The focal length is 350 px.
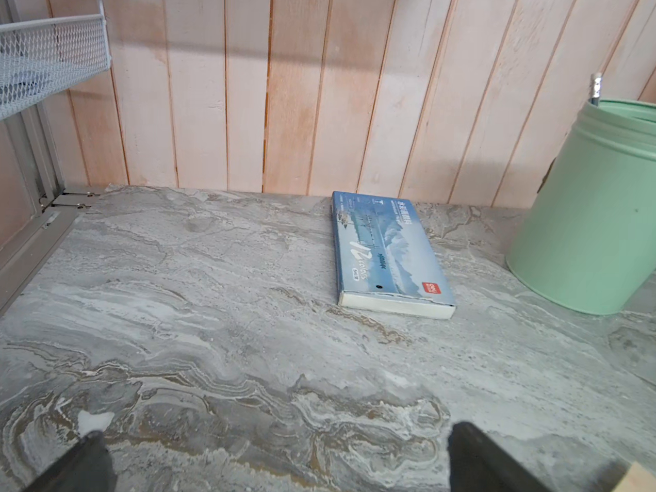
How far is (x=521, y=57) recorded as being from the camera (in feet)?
1.502

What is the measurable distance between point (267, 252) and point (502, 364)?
22.2 centimetres

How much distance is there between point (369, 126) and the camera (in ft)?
1.506

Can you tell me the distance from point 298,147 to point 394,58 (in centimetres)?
14.9

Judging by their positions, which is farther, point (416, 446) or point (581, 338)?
point (581, 338)

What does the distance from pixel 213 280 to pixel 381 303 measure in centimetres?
15.2

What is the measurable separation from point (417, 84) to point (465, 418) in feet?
1.164

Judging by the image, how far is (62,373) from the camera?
0.705ft

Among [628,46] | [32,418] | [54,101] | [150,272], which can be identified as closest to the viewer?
[32,418]

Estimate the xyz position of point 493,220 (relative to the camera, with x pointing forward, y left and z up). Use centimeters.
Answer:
(49.0, -21.2, 3.2)

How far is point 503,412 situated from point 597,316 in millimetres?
171

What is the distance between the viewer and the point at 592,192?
0.318 metres

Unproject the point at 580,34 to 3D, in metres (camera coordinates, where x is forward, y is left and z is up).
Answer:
(0.460, -0.297, 0.238)

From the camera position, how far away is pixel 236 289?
0.306 meters

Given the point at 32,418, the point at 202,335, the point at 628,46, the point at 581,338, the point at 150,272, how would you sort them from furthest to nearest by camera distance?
the point at 628,46, the point at 581,338, the point at 150,272, the point at 202,335, the point at 32,418

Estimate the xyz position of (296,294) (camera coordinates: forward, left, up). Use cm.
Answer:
(31.4, 3.1, -4.1)

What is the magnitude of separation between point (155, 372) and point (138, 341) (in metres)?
0.031

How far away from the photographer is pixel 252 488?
0.189 metres

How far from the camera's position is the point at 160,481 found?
180 mm

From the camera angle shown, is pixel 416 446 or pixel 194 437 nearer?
pixel 194 437

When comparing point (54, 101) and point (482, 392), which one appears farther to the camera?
point (54, 101)

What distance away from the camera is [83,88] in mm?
365

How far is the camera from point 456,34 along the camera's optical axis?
16.77 inches
